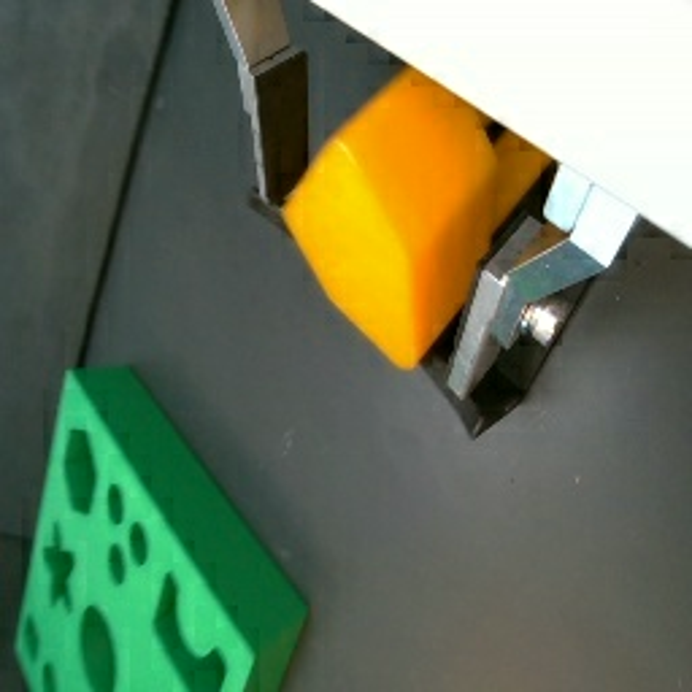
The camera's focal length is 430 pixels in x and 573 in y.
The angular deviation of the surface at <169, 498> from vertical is 0 degrees.
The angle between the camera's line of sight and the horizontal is 58 degrees.
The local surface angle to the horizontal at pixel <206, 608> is 0 degrees.
